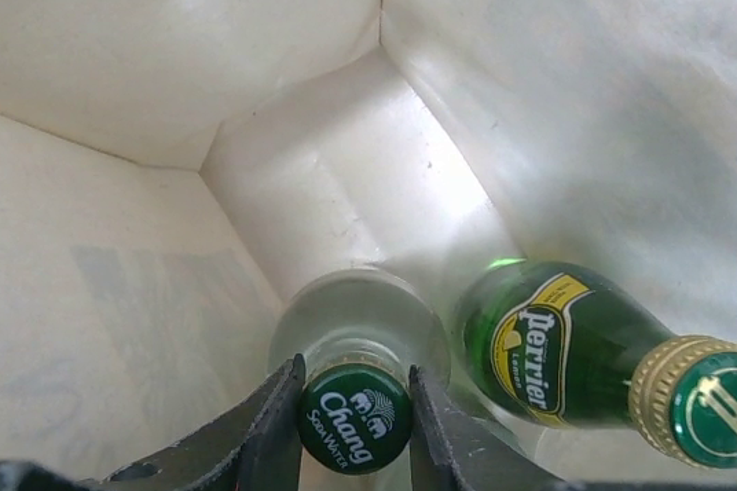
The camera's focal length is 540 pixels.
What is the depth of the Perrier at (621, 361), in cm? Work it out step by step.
Physical size ≈ 4.0 cm
Edge pixels: (594, 427), (644, 308)
Apparent size = √((644 − 594)² + (427 − 308)²) = 129 px
Distance from the camera = focal length × physical size ÷ apparent size = 540 × 4.0 ÷ 129 = 16.7 cm
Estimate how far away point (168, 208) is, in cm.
22.2
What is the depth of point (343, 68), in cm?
26.3
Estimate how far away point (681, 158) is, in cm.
15.4
